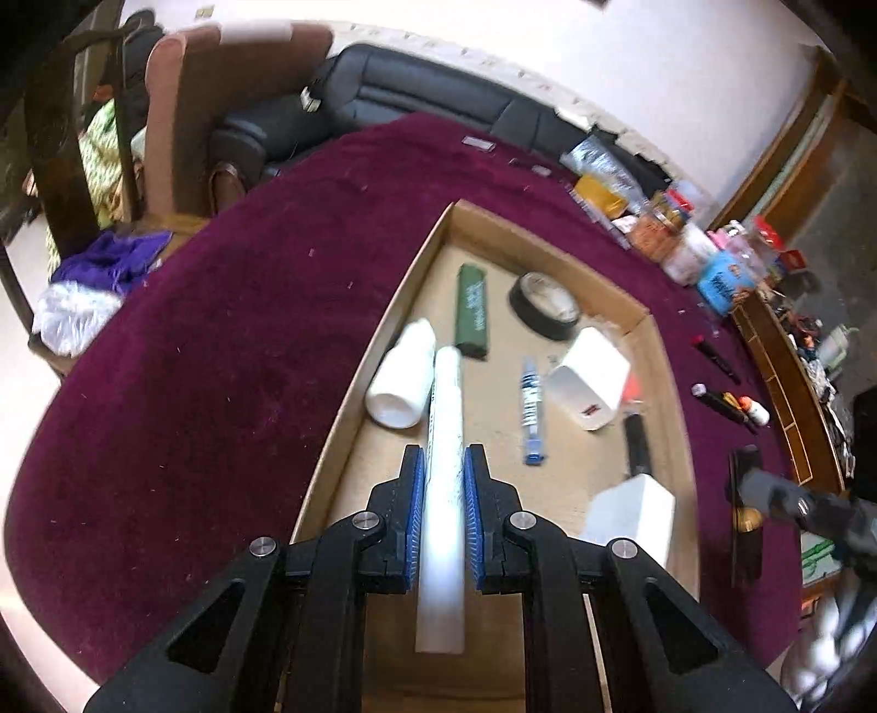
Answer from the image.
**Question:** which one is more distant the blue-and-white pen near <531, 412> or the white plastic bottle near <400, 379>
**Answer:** the blue-and-white pen

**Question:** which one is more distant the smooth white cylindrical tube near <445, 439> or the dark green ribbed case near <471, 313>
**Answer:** the dark green ribbed case

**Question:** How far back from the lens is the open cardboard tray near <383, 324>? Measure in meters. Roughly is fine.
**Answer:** approx. 0.14 meters

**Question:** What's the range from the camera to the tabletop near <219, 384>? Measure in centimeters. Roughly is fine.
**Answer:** approx. 13 centimeters

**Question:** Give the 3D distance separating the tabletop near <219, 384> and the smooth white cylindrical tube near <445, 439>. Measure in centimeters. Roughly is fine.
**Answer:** approx. 10 centimeters

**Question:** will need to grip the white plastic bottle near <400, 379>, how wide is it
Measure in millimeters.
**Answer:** approx. 24 millimeters

